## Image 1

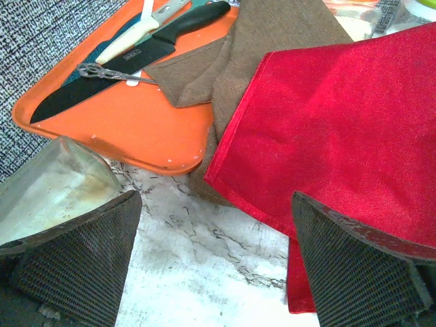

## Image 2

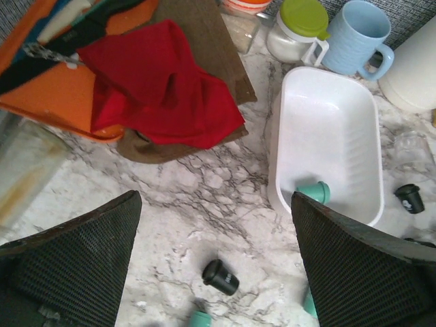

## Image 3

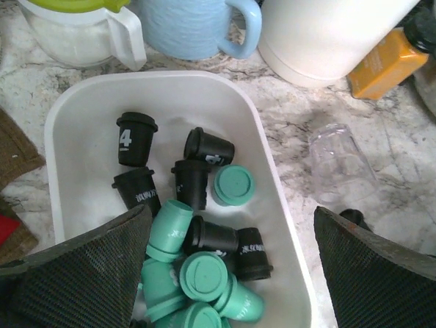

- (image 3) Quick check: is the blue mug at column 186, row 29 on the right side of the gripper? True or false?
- false
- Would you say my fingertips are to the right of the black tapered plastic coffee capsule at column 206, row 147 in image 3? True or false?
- true
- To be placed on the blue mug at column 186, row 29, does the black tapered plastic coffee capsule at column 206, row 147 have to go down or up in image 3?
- up
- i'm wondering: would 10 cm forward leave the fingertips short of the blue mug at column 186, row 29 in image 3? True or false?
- true
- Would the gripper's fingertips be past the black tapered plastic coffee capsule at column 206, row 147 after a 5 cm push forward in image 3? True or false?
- false
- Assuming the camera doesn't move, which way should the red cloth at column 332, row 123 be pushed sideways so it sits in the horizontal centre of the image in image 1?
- left
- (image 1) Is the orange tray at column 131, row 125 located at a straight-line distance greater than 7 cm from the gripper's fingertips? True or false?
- true
